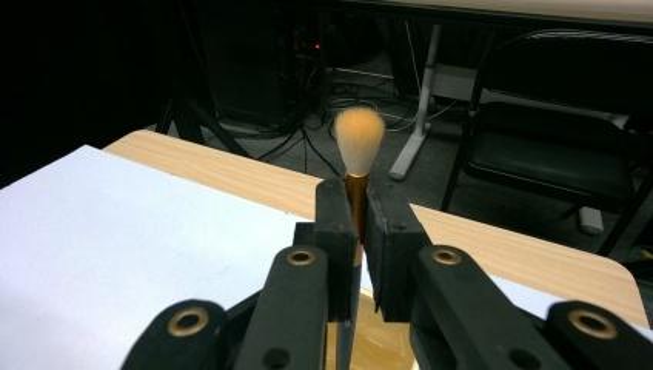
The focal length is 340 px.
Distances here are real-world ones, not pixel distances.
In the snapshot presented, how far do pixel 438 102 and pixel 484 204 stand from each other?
2.247 ft

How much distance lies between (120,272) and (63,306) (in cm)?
5.7

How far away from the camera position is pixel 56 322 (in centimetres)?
32.3

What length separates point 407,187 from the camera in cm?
146.9

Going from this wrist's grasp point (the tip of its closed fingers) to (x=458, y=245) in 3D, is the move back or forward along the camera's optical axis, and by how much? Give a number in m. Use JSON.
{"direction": "forward", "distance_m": 0.298}

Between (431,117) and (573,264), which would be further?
(431,117)

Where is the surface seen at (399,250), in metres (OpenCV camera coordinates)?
(0.017, 0.015, 0.076)

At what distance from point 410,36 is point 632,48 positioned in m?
1.110

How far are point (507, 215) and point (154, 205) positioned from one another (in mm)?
1323

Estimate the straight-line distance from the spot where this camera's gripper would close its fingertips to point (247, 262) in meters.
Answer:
0.289

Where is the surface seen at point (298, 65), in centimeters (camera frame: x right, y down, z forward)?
(-15.5, -69.1, 192.8)

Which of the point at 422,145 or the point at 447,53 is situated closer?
the point at 447,53

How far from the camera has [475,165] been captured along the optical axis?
36.11 inches

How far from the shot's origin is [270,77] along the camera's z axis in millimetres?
1605

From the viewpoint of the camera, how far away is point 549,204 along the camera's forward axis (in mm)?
1387

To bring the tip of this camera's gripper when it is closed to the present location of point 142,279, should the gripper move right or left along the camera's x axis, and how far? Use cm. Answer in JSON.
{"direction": "left", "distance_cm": 20.7}

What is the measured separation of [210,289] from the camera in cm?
34.9

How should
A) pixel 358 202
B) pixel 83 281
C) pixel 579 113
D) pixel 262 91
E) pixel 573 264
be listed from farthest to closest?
pixel 262 91 > pixel 579 113 > pixel 573 264 > pixel 83 281 > pixel 358 202

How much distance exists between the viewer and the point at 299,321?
0.053 meters

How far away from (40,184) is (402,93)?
1.876 m

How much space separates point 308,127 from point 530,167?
1244 mm

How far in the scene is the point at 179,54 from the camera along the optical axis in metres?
1.381

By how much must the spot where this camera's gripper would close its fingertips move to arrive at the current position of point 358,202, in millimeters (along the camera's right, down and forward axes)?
(1, -3, -13)

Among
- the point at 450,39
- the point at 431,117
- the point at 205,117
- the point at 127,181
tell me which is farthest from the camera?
the point at 431,117

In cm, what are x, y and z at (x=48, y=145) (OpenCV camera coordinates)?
(-97.3, -13.9, 116.7)

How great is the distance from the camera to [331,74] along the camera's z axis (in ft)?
7.588

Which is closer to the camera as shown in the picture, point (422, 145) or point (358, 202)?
point (358, 202)
